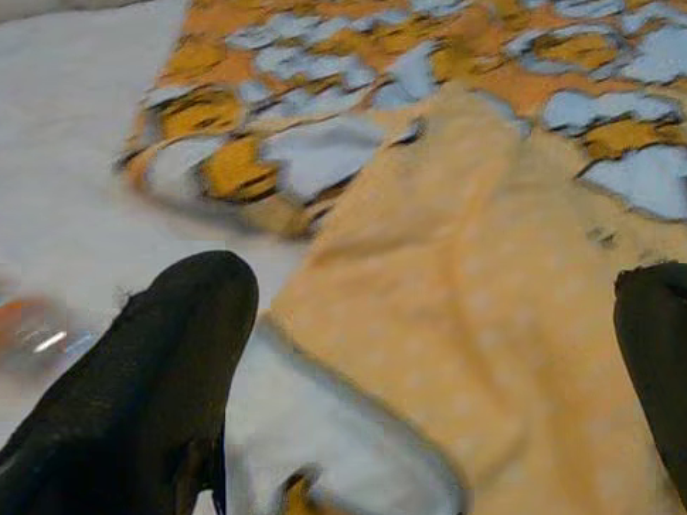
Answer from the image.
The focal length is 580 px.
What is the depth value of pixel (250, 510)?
Its depth is about 12.3 inches.
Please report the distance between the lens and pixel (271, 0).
40.6 inches, roughly.
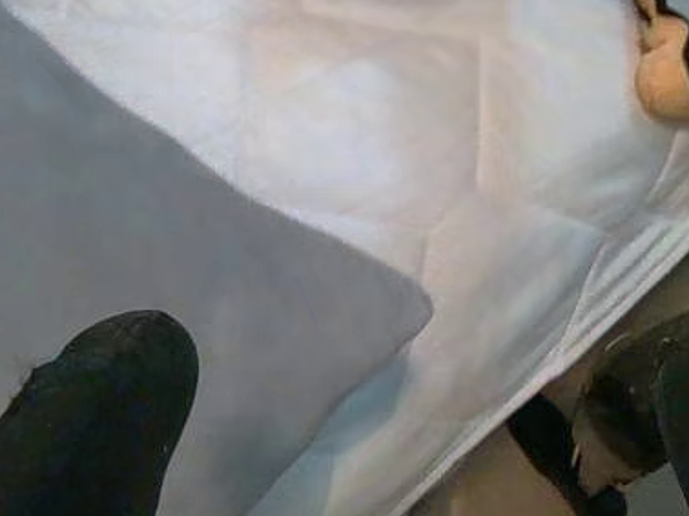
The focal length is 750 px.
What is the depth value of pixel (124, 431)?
Its depth is about 3.1 inches.
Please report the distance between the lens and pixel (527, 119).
15.0 inches, roughly.
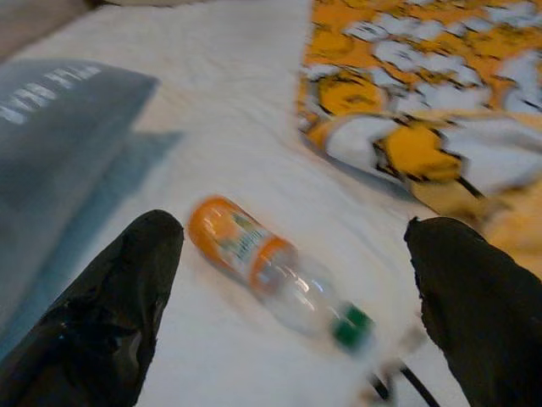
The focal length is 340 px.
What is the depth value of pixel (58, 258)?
Its depth is about 14.2 inches.
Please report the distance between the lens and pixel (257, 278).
11.2 inches, roughly.
